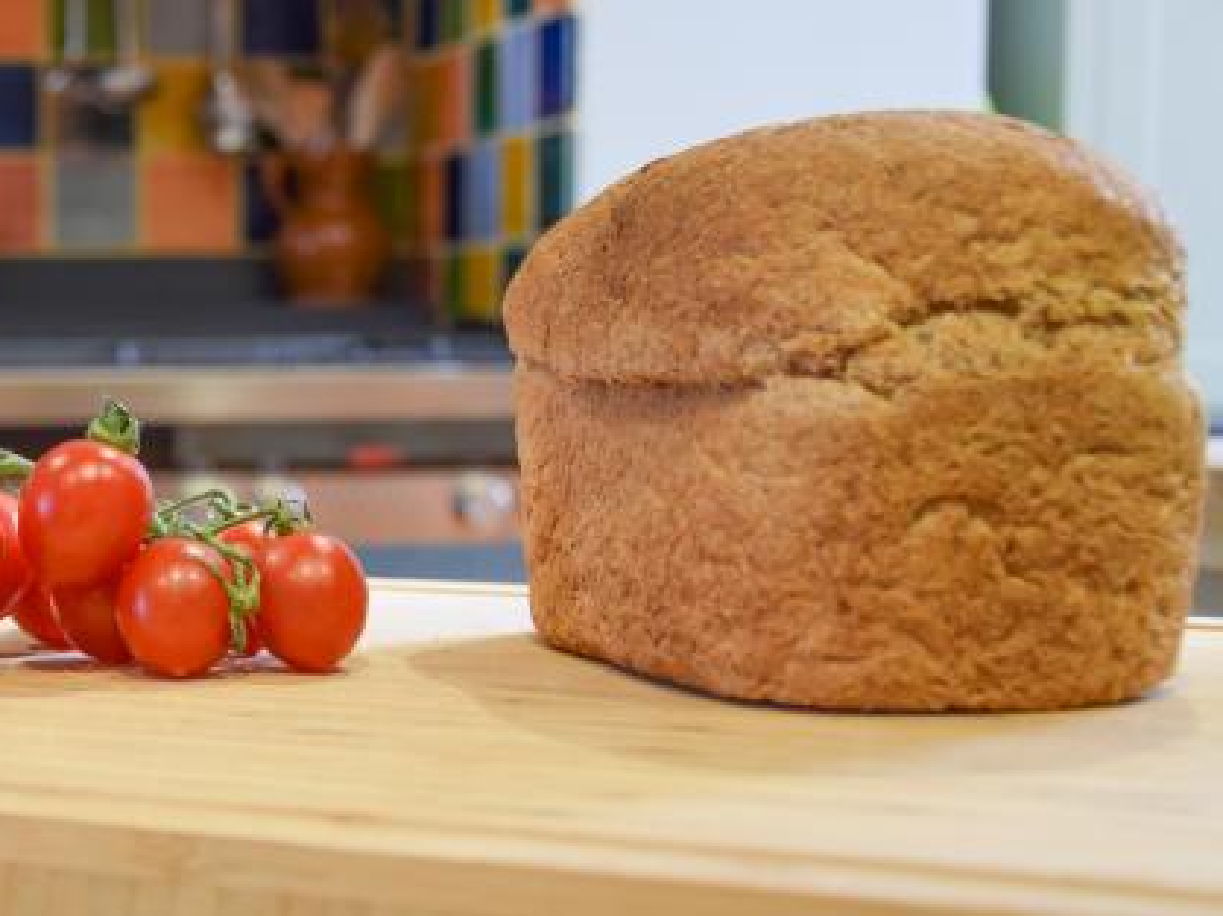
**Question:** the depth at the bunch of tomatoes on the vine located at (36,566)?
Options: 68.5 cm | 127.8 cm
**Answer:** 68.5 cm

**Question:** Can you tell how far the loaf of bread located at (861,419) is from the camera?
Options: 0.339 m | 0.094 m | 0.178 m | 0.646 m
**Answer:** 0.646 m

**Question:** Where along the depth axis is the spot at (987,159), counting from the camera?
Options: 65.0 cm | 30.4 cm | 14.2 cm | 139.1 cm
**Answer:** 65.0 cm

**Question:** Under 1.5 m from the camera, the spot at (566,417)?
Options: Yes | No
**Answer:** Yes

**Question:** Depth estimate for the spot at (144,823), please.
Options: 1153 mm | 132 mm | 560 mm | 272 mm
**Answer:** 560 mm

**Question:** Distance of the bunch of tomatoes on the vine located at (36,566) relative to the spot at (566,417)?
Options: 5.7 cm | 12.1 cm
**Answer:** 12.1 cm

